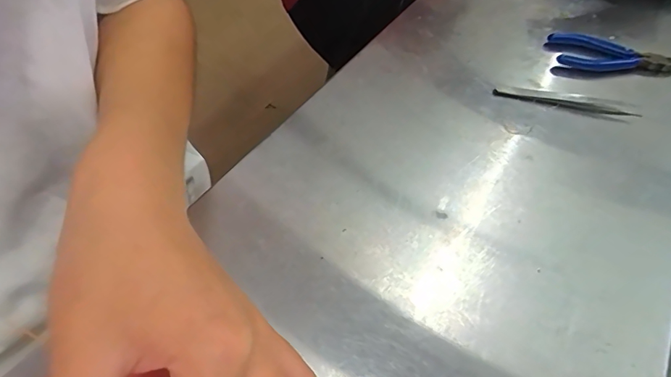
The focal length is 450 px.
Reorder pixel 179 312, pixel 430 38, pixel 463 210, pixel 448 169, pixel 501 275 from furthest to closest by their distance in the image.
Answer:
pixel 430 38, pixel 448 169, pixel 463 210, pixel 501 275, pixel 179 312

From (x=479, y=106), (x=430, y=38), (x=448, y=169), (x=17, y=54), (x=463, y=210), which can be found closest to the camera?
(x=17, y=54)

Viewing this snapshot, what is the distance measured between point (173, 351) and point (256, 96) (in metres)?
1.331

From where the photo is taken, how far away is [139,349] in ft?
0.546

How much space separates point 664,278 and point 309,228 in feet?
0.790

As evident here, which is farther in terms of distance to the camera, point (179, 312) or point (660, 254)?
point (660, 254)

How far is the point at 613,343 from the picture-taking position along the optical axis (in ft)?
0.870

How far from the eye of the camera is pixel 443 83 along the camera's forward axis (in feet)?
1.370

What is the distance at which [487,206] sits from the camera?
326mm

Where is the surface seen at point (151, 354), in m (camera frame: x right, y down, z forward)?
(-0.068, 0.061, 0.166)

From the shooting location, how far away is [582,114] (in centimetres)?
40.3

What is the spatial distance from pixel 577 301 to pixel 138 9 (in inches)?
13.51

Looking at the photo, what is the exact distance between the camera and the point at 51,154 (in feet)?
0.987

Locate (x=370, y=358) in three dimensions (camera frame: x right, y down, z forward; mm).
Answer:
(40, 195, 514)

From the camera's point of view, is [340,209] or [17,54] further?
[340,209]

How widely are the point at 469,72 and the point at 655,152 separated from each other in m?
0.171

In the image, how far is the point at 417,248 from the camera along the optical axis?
29.9cm

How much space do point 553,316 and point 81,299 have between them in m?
0.256

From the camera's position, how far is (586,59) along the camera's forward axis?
445 mm

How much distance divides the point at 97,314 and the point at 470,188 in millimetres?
259

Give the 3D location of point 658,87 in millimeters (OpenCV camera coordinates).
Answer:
(309, -97, 430)

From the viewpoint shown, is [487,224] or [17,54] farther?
[487,224]

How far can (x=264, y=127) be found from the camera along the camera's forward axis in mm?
1399
